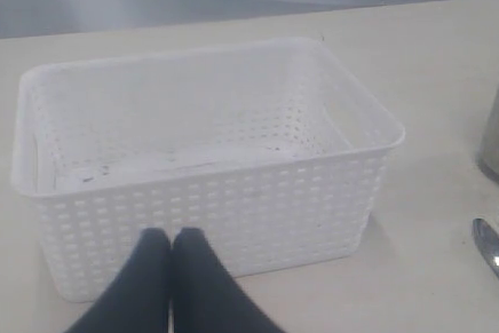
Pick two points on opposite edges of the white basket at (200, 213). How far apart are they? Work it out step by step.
Actual size: about 20.0 cm
Edge pixels: (14, 189), (397, 146)
Apparent size = sqrt((397 - 14)^2 + (189 - 146)^2) = 385 px
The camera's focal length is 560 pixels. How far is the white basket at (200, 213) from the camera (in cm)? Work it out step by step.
Depth = focal length * actual size / apparent size = 560 * 20.0 / 385 = 29.1 cm
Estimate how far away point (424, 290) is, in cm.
33.6
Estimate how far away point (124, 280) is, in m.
0.090
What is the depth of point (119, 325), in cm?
7.6
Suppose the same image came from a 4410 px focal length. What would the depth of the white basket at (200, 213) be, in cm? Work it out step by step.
Depth = focal length * actual size / apparent size = 4410 * 20.0 / 385 = 229.1 cm
